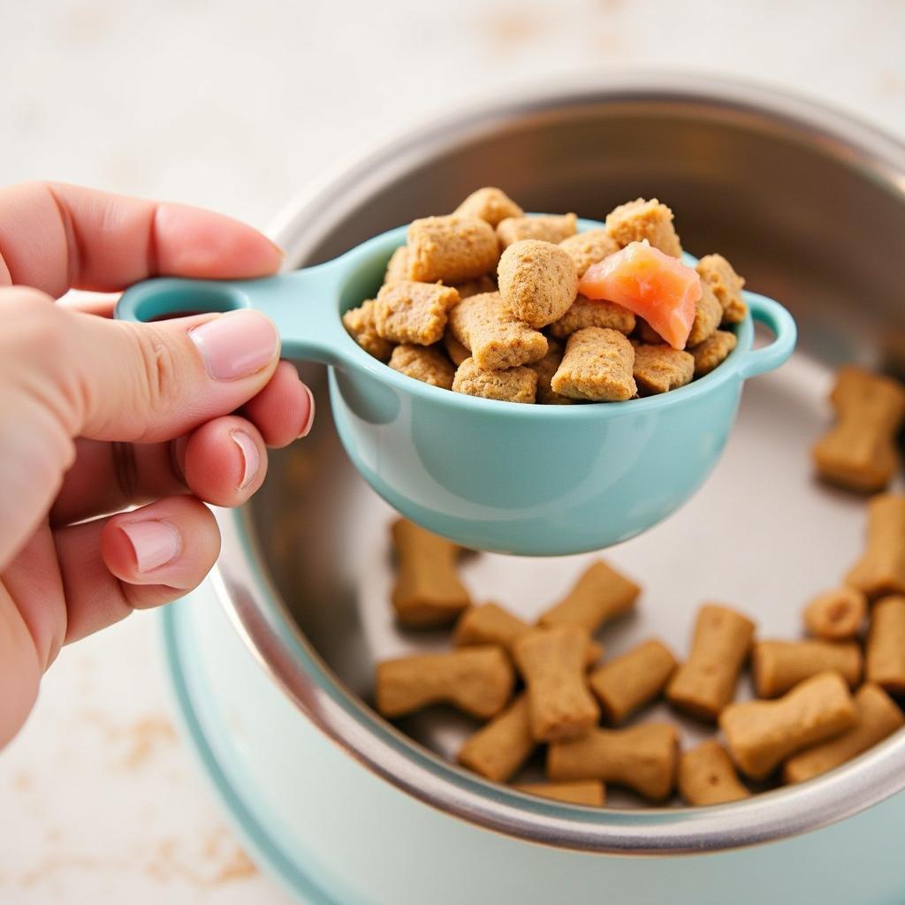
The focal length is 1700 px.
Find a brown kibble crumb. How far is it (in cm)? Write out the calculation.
Position in the image: (495, 333)
Edges: (452, 308), (538, 360)
Apparent size = √((538 − 452)² + (360 − 308)²) = 100 px
Physical size ≈ 1.7 cm
Distance from the camera = focal length × physical size ÷ apparent size = 1700 × 1.7 ÷ 100 = 28.9 cm
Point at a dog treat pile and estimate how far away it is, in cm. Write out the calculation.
Position in the image: (550, 305)
Edges: (348, 310), (745, 308)
Apparent size = √((745 − 348)² + (310 − 308)²) = 397 px
Physical size ≈ 6.8 cm
Distance from the camera = focal length × physical size ÷ apparent size = 1700 × 6.8 ÷ 397 = 29.1 cm
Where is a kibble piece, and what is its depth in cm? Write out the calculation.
Position in the image: (447, 682)
Edges: (376, 686), (514, 677)
Apparent size = √((514 − 376)² + (686 − 677)²) = 138 px
Physical size ≈ 2.9 cm
Distance from the camera = focal length × physical size ÷ apparent size = 1700 × 2.9 ÷ 138 = 35.7 cm
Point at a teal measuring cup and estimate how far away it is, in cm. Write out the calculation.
Position in the image: (490, 437)
Edges: (116, 312), (703, 481)
Apparent size = √((703 − 116)² + (481 − 312)²) = 611 px
Physical size ≈ 10.8 cm
Distance from the camera = focal length × physical size ÷ apparent size = 1700 × 10.8 ÷ 611 = 30.0 cm
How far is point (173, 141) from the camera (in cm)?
49.5
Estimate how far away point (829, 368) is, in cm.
42.6
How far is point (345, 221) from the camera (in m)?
0.383
